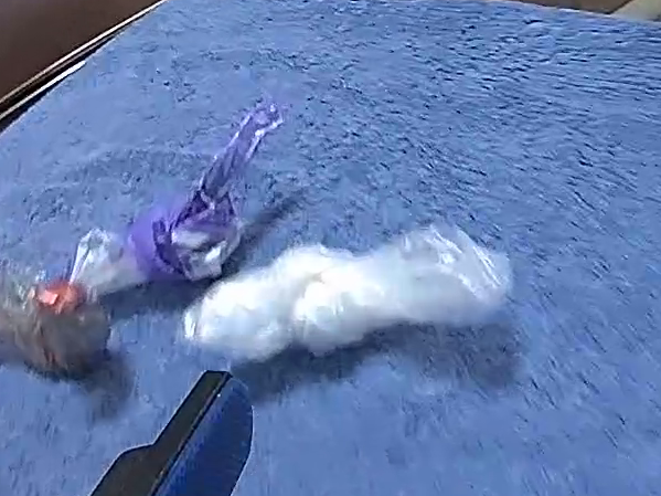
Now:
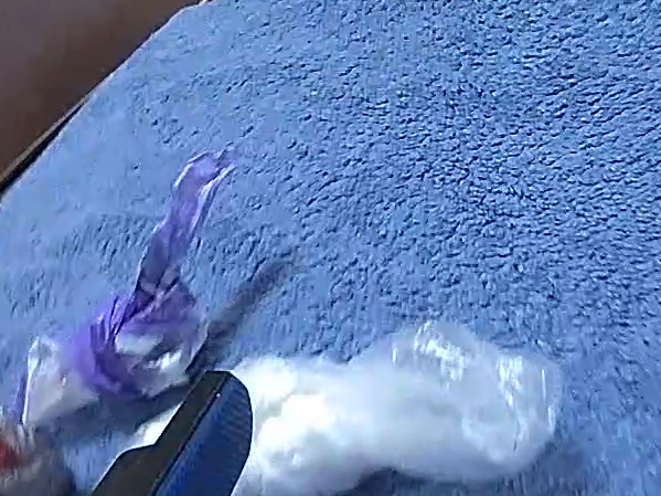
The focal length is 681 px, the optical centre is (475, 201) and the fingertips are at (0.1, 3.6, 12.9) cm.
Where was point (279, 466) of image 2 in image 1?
[318, 315]
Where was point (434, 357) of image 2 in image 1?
[438, 249]
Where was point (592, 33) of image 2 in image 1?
[534, 69]
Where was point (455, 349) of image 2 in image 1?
[451, 243]
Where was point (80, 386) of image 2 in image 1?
[133, 268]
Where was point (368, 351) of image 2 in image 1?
[379, 248]
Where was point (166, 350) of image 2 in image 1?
[211, 245]
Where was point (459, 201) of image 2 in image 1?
[433, 170]
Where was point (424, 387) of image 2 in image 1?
[430, 264]
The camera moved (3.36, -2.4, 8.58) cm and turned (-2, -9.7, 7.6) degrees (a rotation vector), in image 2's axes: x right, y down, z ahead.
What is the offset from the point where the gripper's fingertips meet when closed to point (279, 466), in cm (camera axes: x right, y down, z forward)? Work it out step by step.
In image 1: (318, 315)
Lens distortion: large, but it has little effect on this depth
Without the rotation = (318, 315) rotated by (2, 9.7, -7.6) degrees = (450, 300)
Parallax in x = 450 - 279 = 171 px
Pixels from centre = 450 - 475 = -25 px
Depth = (focal length * move right - pixels from centre * move ahead) / parallax = (681 * 3.36 - (-25) * 8.58) / 171 = (2288.16 - (-214.5)) / 171 = 2502.66 / 171 = 14.6 cm
Right of the camera: about -4.6 cm
Down from the camera: about 6.2 cm
From the fingertips = (right, down, depth) - fingertips = (-4.6, 6.2, 14.6) - (0.1, 3.6, 12.9) = (-4.7, 2.6, 1.7) cm
Is that point where the fingertips would close? no
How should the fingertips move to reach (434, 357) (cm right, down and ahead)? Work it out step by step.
In image 1: (438, 249)
Lens distortion: small
Without the rotation = (438, 249) rotated by (2, 9.7, -7.6) degrees = (558, 222)
Parallax in y = 222 - 357 = -135 px
Pixels from centre = 222 - 201 = 21 px
Depth = (focal length * move down - pixels from centre * move ahead) / parallax = (681 * (-2.4) - 21 * 8.58) / (-135) = (-1634.4 - 180.18) / (-135) = -1814.58 / (-135) = 13.4 cm
Right of the camera = (x - centre x) * depth / focal length = (434 - 475) * 13.4 / 681 = -0.8 cm
Down from the camera = (y - centre y) * depth / focal length = (357 - 201) * 13.4 / 681 = 3.1 cm
From the fingertips = (right, down, depth) - fingertips = (-0.8, 3.1, 13.4) - (0.1, 3.6, 12.9) = (-0.9, -0.5, 0.5) cm
Is that point where the fingertips would close? maybe
